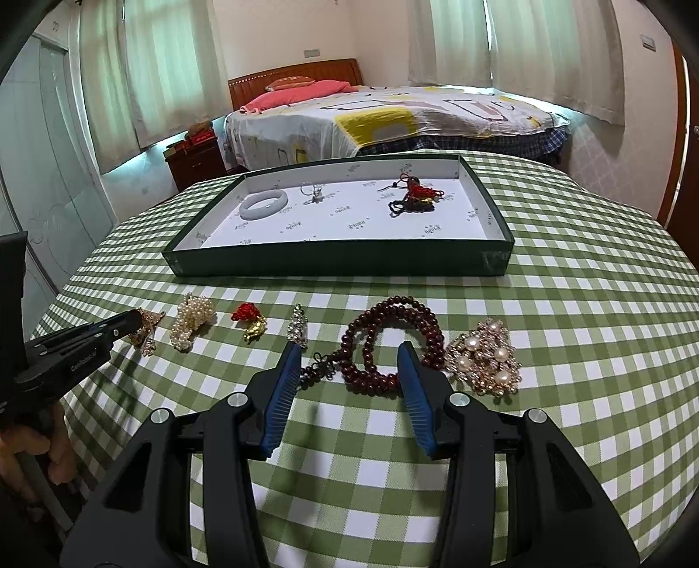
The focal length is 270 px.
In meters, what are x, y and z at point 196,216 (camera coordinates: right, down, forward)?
(-0.190, -0.080, 0.289)

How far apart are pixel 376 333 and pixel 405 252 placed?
62 millimetres

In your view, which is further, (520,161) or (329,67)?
(329,67)

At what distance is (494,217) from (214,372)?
0.847ft

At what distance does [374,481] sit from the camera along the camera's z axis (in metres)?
0.11

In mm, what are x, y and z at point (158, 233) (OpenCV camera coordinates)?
(-323, -81, 366)

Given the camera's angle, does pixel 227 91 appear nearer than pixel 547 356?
No

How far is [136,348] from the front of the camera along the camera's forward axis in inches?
7.35

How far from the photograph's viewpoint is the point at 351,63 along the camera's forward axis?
85.26 inches

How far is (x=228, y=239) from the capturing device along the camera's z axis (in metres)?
0.30

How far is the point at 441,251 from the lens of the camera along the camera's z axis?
0.614ft

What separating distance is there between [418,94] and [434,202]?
1210 mm

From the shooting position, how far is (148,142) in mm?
1572

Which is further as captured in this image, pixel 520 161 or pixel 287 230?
pixel 520 161

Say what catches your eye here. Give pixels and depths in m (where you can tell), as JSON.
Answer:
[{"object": "dark red bead string", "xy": [393, 332]}, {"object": "crystal clip", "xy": [298, 327], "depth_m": 0.183}, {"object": "gold charm", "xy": [251, 321], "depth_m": 0.192}, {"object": "nightstand", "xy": [197, 161], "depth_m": 1.752}, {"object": "bed", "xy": [393, 118], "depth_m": 0.569}]

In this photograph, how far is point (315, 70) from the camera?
2.06 m

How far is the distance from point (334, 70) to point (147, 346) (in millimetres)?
2964

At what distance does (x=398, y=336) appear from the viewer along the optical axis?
6.70 inches
